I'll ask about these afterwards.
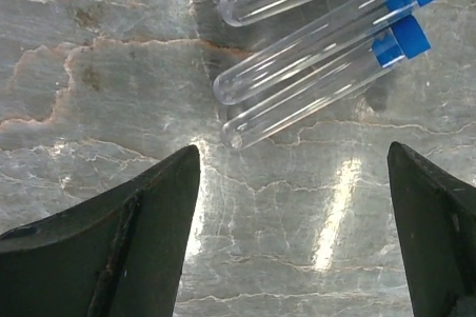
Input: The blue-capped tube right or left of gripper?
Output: Right.
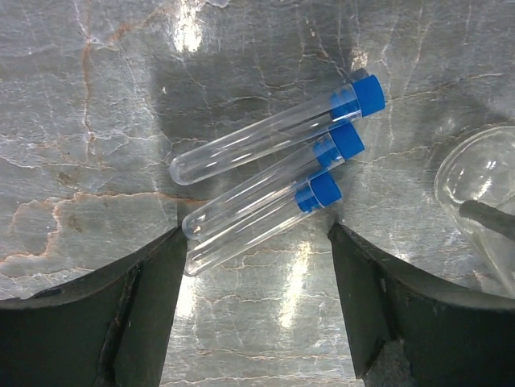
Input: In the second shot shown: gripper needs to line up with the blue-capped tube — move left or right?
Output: Right.
